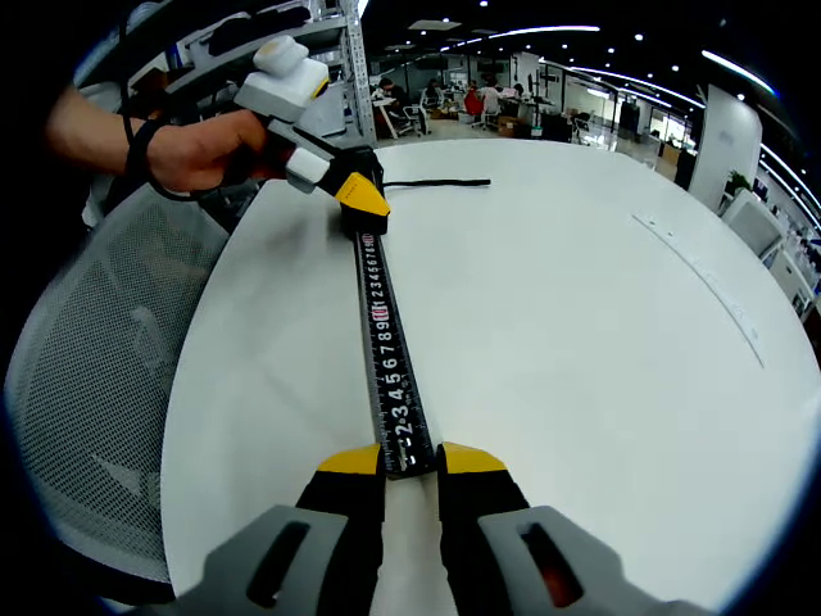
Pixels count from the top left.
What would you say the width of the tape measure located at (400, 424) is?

2.5 cm

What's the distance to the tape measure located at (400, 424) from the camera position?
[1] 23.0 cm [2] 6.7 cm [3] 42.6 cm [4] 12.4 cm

[4]

